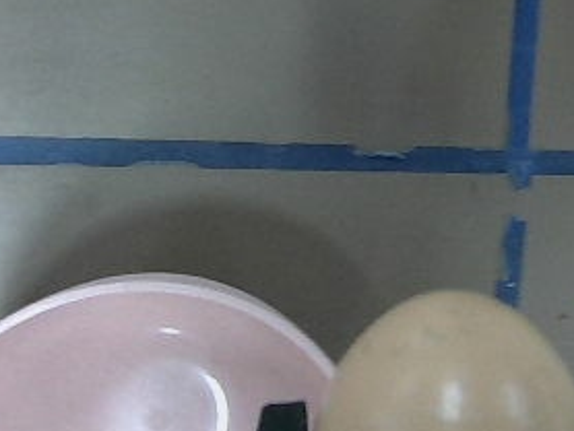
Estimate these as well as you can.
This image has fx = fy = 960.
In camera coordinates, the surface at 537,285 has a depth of 0.37 m.
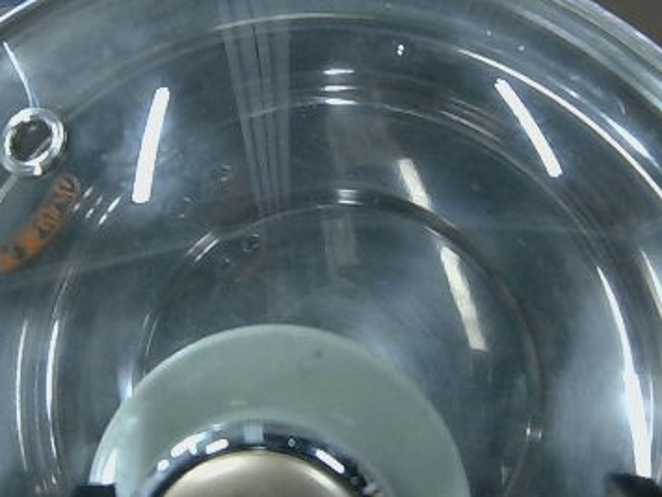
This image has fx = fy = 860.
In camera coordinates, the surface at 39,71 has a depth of 0.20 m.
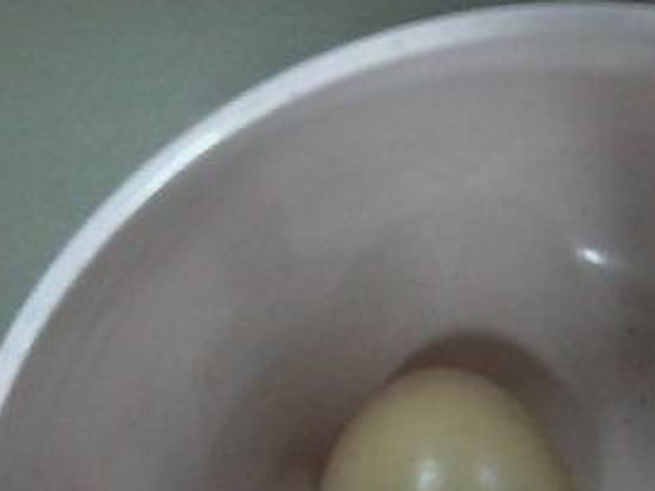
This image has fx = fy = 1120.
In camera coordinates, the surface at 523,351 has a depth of 0.18 m.
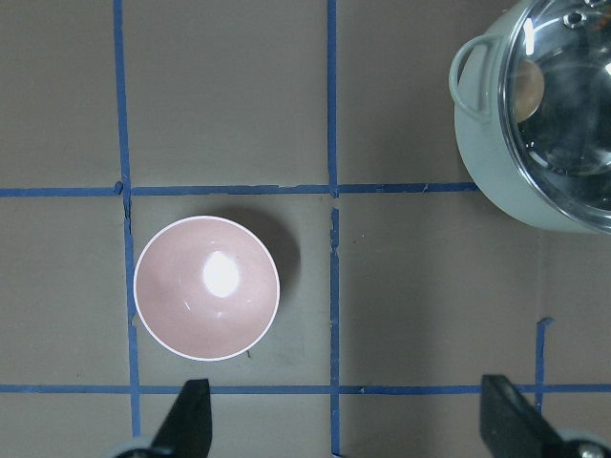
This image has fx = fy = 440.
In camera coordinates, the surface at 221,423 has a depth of 0.53 m.
